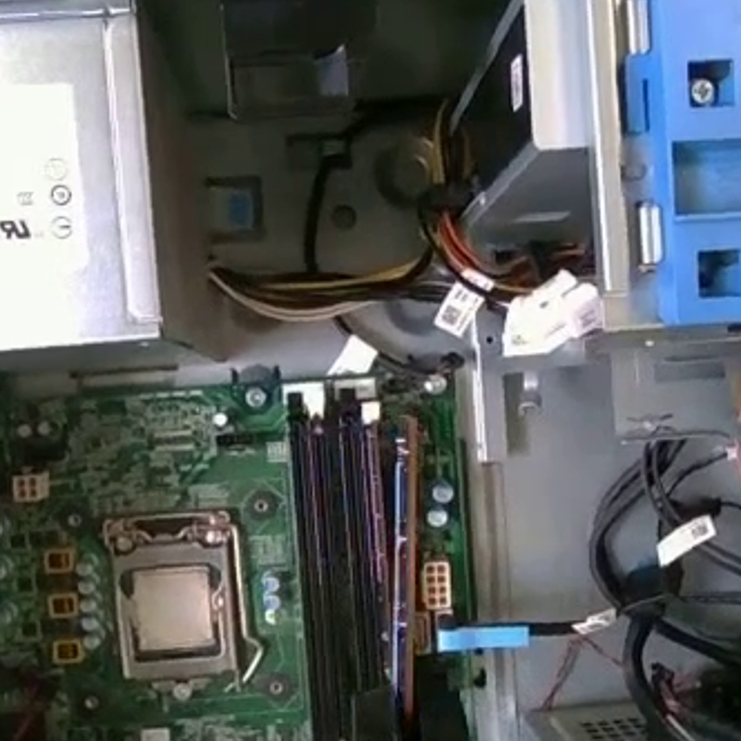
Does a 0.8 inches opening suffice to grasp the processor socket across its width?
no

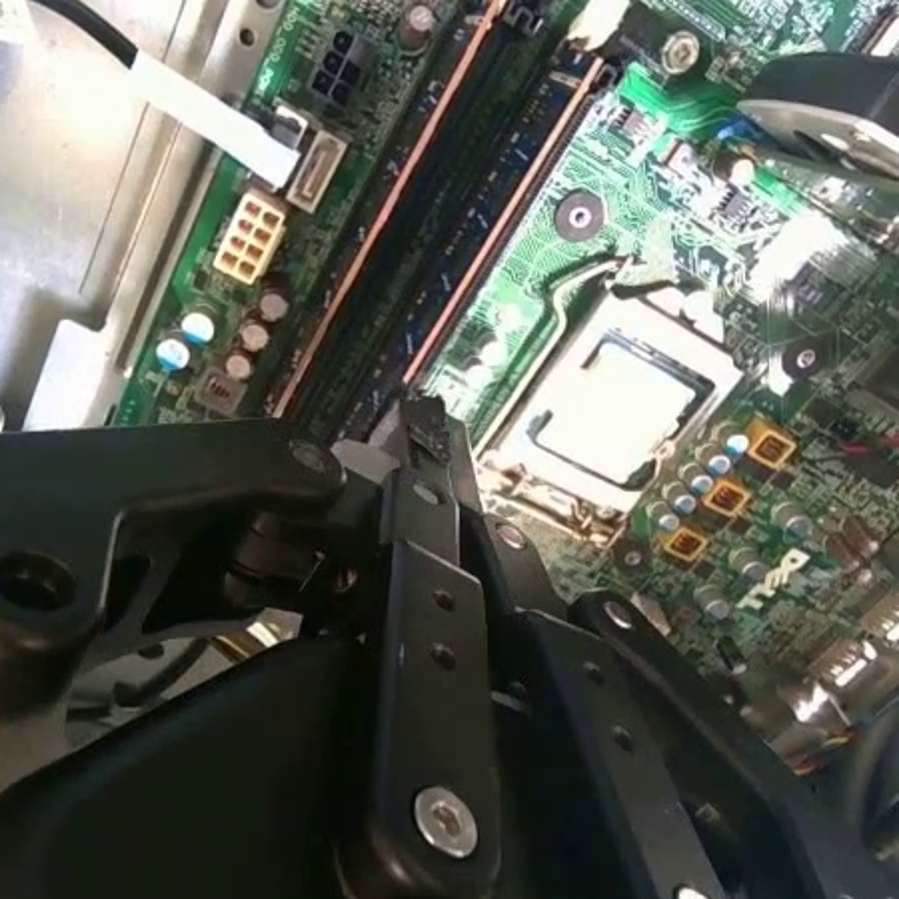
Does a 4.4 inches opening suffice to grasp the square silver processor seen at (638, 380) across its width?
yes

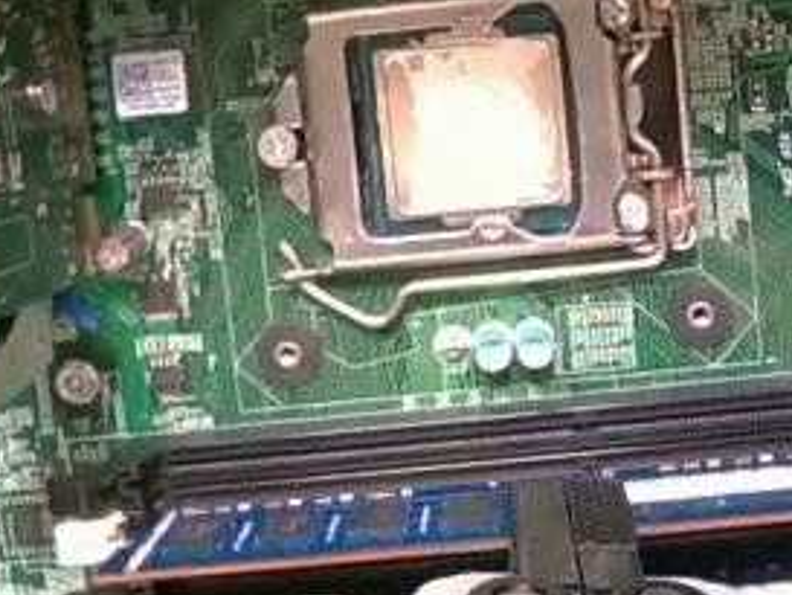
Does a 3 inches opening suffice to grasp the silver square processor seen at (474, 105) across its width?
yes

